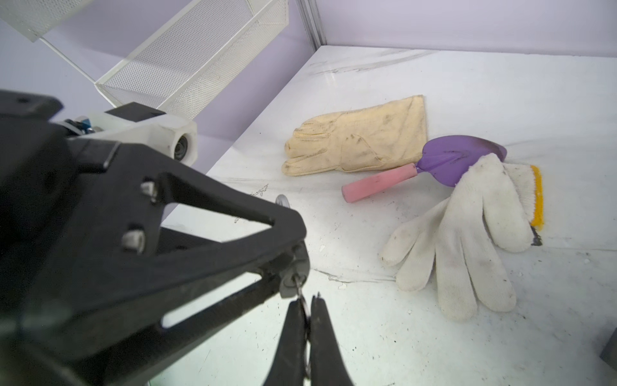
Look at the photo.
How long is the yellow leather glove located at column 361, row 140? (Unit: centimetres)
24.2
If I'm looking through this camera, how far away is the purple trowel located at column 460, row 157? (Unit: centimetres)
27.2
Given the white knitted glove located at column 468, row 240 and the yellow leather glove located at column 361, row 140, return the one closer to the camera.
white knitted glove
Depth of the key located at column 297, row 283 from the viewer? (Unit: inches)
4.1
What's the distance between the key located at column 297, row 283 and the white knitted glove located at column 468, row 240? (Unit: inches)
8.8
